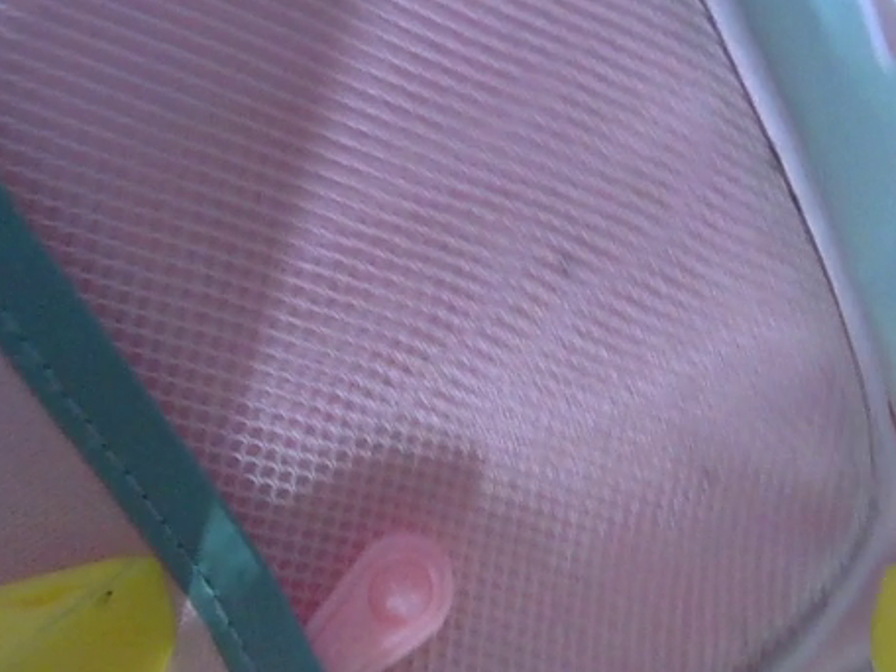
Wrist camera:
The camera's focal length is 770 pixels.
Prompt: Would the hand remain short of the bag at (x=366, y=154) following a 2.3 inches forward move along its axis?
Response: No.

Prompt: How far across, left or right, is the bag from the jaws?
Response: It's 0.8 inches left.

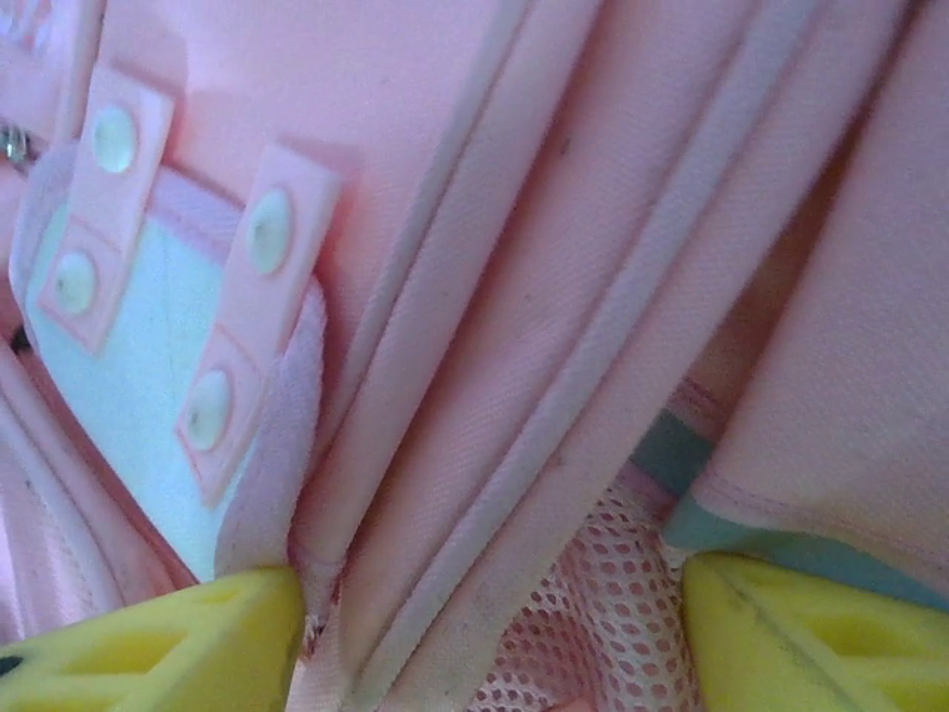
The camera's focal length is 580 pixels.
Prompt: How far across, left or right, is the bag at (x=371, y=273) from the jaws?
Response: It's 0.7 inches left.

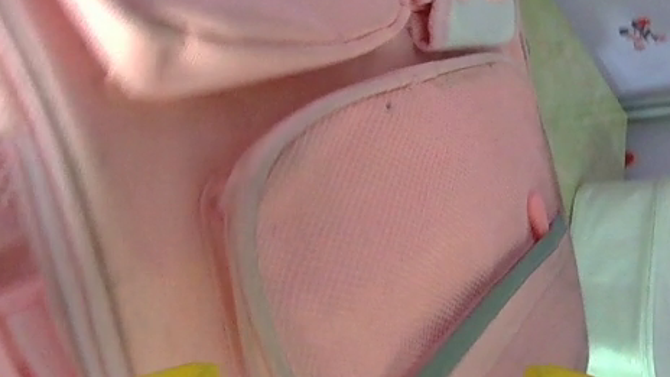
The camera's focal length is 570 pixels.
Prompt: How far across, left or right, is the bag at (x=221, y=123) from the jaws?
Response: It's 1.6 inches left.

